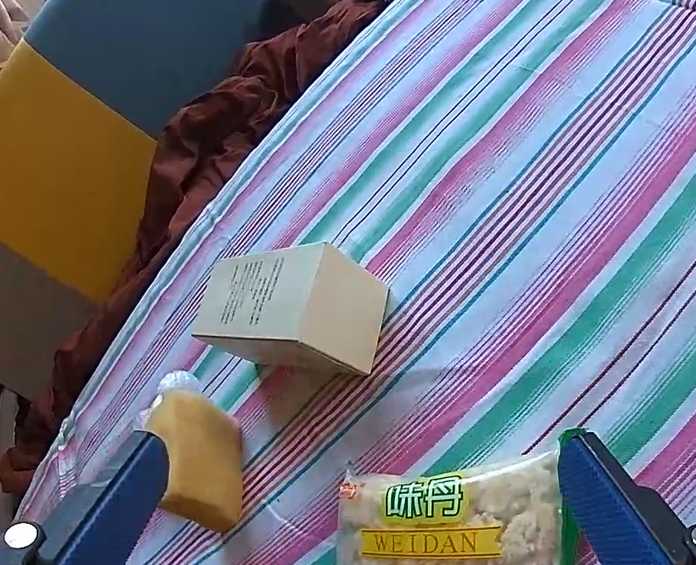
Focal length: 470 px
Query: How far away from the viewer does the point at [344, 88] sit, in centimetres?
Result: 37.4 cm
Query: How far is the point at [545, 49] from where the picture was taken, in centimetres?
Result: 25.0 cm
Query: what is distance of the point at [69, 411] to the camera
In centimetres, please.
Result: 50.5 cm
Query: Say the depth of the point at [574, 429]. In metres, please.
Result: 0.147 m
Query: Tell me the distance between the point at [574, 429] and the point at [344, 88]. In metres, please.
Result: 0.325 m
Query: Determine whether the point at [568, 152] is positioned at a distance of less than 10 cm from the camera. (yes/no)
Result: No
